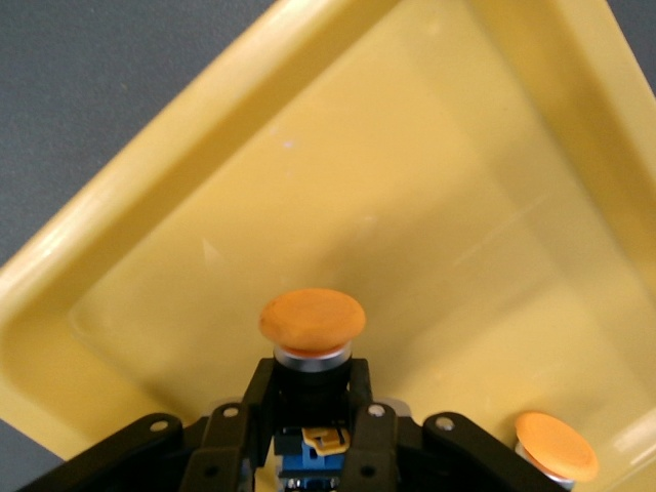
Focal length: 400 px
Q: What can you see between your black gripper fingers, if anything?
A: A piece with a rounded orange top and a silvery band is between your fingers.
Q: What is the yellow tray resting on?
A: The yellow tray is on a dark grey surface.
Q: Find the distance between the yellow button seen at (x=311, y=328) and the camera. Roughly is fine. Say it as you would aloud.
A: One hundred thirty-six millimetres
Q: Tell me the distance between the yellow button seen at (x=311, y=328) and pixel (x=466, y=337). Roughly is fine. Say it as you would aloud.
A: Ninety-seven millimetres
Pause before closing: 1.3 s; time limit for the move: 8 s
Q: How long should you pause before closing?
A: 1.3 s
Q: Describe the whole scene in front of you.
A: A yellow tray with raised edges fills most of the view and rests on a dark grey surface. Black gripper parts reach in from the bottom, with one round orange-topped piece at the centre and another at the lower right. The rest of the tray's floor looks empty.
